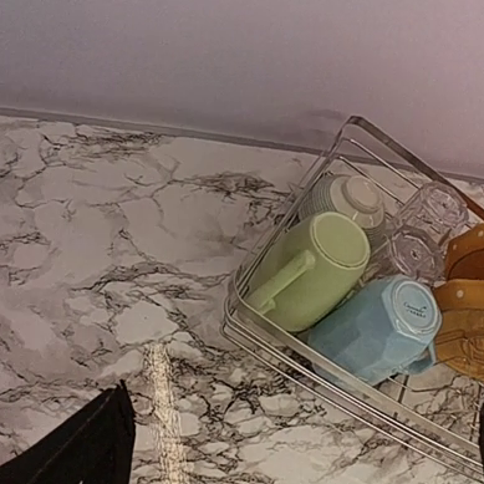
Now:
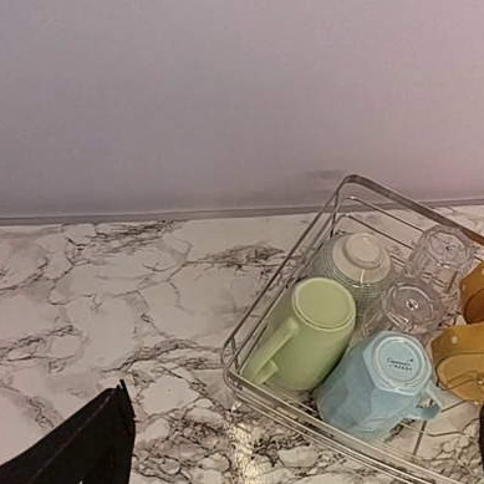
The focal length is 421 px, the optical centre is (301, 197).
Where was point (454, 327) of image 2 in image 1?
[461, 282]
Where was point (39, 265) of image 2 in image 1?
[7, 161]
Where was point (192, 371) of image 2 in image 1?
[171, 299]
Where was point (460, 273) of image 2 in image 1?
[453, 232]
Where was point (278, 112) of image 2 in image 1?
[299, 40]
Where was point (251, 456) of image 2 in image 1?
[231, 400]
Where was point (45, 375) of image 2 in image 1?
[3, 287]
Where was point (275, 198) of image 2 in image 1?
[269, 130]
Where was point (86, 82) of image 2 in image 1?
out of view
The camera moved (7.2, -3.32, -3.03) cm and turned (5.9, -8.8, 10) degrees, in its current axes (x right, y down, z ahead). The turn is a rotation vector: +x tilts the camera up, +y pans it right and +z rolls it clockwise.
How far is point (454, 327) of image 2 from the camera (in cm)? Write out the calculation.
In image 1: (461, 282)
Lens distortion: too large to triangulate
Depth by eye ~ 35.3 cm
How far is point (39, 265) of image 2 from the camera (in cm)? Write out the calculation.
In image 1: (7, 161)
Lens distortion: too large to triangulate
Depth by eye ~ 44.7 cm
